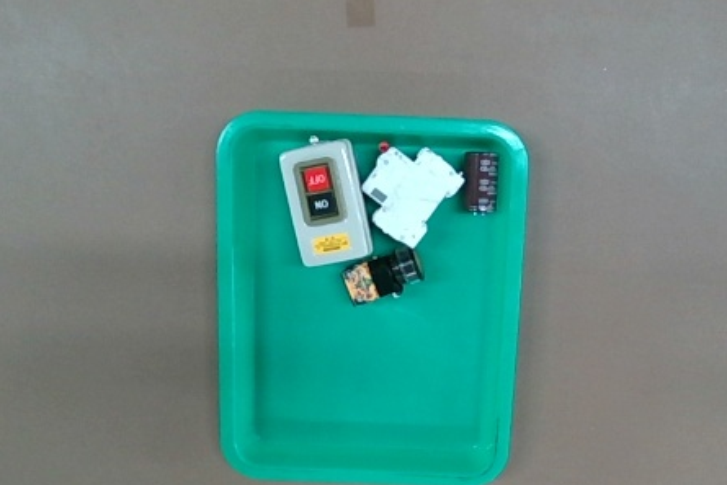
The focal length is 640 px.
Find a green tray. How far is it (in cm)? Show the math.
Position in the image: (384, 391)
Endpoints: (359, 481), (374, 117)
Size in pixels = √((374 - 359)² + (481 - 117)²) = 364 px
True size ≈ 33.1 cm
Distance = focal length × true size / size in pixels = 640 × 33.1 / 364 = 58.2 cm
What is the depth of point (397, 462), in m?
0.595
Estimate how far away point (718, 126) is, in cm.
55.1
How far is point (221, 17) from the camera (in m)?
0.535
